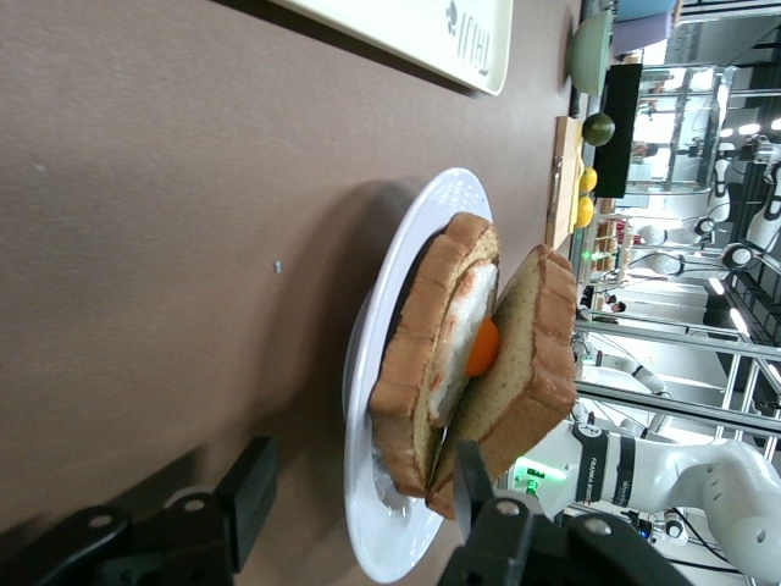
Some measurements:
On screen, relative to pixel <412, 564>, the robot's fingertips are higher.
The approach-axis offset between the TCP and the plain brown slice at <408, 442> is 3.6 centimetres.
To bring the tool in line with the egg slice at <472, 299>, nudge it right.
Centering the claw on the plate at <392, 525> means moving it 0.9 centimetres right and 5.5 centimetres down.
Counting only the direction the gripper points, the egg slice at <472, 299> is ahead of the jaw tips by 6.8 centimetres.
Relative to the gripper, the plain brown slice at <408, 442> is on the right.
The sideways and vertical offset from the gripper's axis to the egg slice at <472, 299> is 4.8 centimetres right and 5.6 centimetres up.
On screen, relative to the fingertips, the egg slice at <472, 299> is higher.
